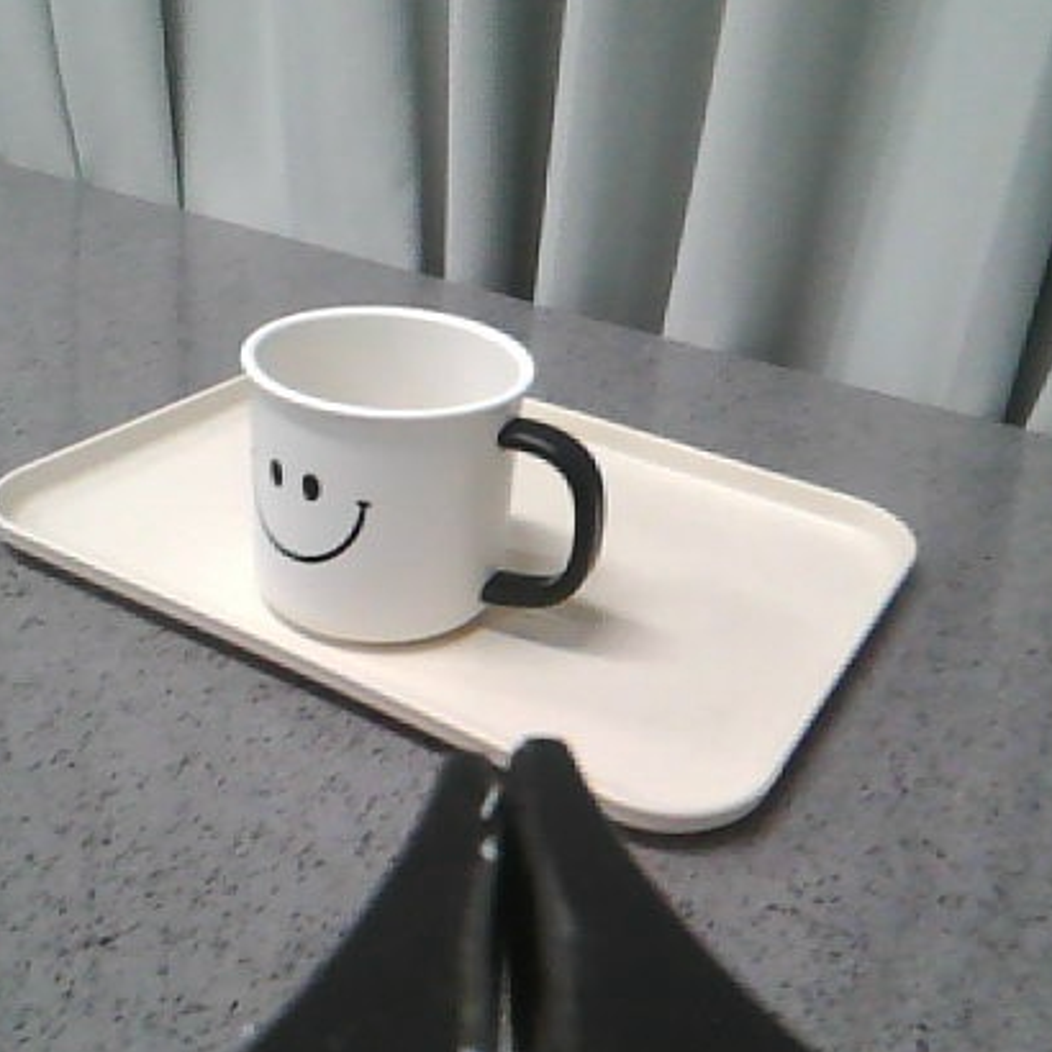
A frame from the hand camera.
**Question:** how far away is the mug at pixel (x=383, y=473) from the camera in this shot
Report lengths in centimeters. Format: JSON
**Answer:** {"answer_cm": 37.5}

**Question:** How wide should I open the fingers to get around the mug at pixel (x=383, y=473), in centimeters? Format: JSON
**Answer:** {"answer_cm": 11.0}

